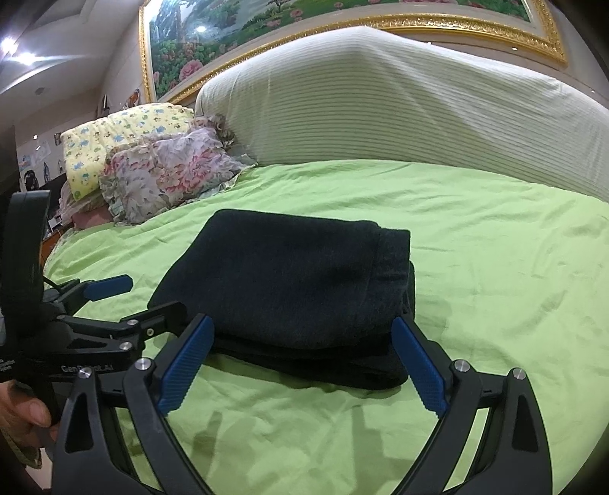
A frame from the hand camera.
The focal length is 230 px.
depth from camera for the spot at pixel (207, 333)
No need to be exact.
11 cm
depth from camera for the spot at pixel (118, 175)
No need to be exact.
45 cm
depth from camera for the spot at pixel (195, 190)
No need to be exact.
56 cm
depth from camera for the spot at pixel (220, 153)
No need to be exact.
58 cm
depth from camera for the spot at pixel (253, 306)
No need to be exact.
16 cm
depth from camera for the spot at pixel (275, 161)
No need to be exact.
58 cm
